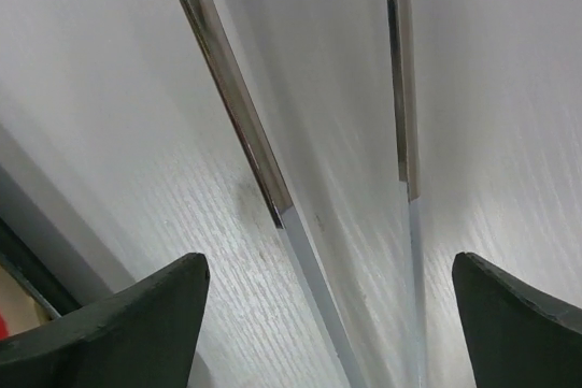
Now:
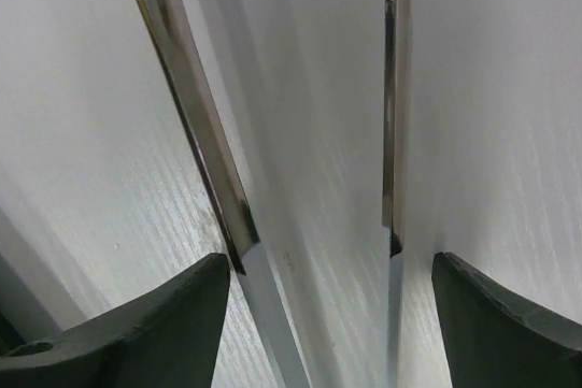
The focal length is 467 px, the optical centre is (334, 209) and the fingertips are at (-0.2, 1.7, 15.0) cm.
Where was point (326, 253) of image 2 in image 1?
[351, 212]
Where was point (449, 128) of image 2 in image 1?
[449, 92]
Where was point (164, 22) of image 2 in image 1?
[194, 17]
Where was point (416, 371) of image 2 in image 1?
[443, 322]
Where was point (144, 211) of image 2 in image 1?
[188, 188]
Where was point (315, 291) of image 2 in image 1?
[345, 248]
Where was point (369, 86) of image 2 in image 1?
[377, 62]
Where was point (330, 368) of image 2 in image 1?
[364, 320]
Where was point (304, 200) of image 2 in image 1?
[328, 162]
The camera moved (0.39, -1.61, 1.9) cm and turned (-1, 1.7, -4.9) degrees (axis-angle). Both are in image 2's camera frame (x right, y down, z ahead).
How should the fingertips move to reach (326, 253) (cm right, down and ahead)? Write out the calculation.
Match in image 1: (351, 212)
Lens distortion: small
Without the rotation = (351, 212) rotated by (1, -1.7, 4.9) degrees = (337, 205)
Parallax in y = 205 − 253 = -48 px
Pixels from centre = 205 − 209 = -4 px
Depth = (focal length × move down − pixels from centre × move ahead) ÷ parallax = (467 × (-1.61) − (-4) × 1.9) ÷ (-48) = (-751.87 − (-7.6)) ÷ (-48) = -744.27 ÷ (-48) = 15.5 cm
Right of the camera = (x − centre x) × depth ÷ focal length = (326 − 334) × 15.5 ÷ 467 = -0.3 cm
Down from the camera = (y − centre y) × depth ÷ focal length = (253 − 209) × 15.5 ÷ 467 = 1.5 cm
Offset = (right, down, depth) − fingertips = (-0.3, 1.5, 15.5) − (-0.2, 1.7, 15.0) = (-0.1, -0.2, 0.5) cm
If I closed now, would that point be between the fingertips? maybe
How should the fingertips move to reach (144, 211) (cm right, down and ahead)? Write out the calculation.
Match in image 1: (188, 188)
Lens distortion: small
Without the rotation = (188, 188) rotated by (1, -1.7, 4.9) degrees = (175, 166)
Parallax in y = 166 − 211 = -45 px
Pixels from centre = 166 − 209 = -43 px
Depth = (focal length × move down − pixels from centre × move ahead) ÷ parallax = (467 × (-1.61) − (-43) × 1.9) ÷ (-45) = (-751.87 − (-81.7)) ÷ (-45) = -670.17 ÷ (-45) = 14.9 cm
Right of the camera = (x − centre x) × depth ÷ focal length = (144 − 334) × 14.9 ÷ 467 = -6.1 cm
Down from the camera = (y − centre y) × depth ÷ focal length = (211 − 209) × 14.9 ÷ 467 = 0.1 cm
Offset = (right, down, depth) − fingertips = (-6.1, 0.1, 14.9) − (-0.2, 1.7, 15.0) = (-5.9, -1.6, -0.1) cm
If I closed now, would that point be between the fingertips? no
